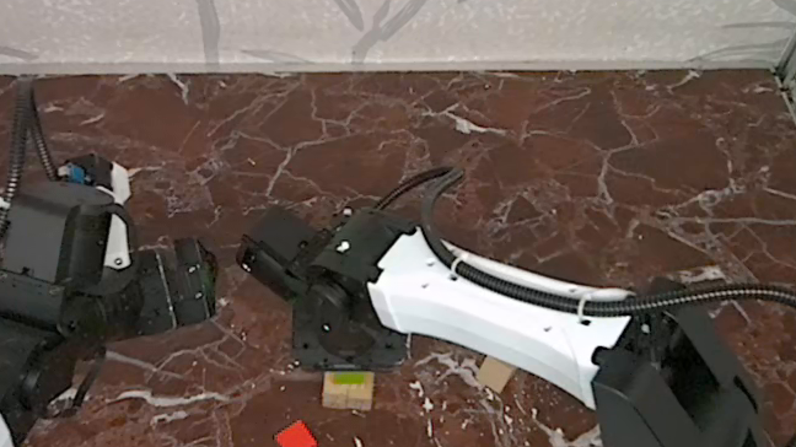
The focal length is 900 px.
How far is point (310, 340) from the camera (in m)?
0.83
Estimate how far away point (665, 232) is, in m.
1.08
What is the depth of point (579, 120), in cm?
118.8
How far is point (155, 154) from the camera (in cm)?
115.7
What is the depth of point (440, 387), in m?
0.95
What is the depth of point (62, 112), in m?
1.20
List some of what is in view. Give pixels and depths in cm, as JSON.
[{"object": "red cube", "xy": [296, 439], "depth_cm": 90.3}]
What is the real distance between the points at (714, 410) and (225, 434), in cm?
51.2
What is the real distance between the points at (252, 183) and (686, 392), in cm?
65.4
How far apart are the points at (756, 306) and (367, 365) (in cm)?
48.3
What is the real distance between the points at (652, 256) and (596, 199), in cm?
9.5
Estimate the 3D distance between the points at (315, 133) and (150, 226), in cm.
24.4
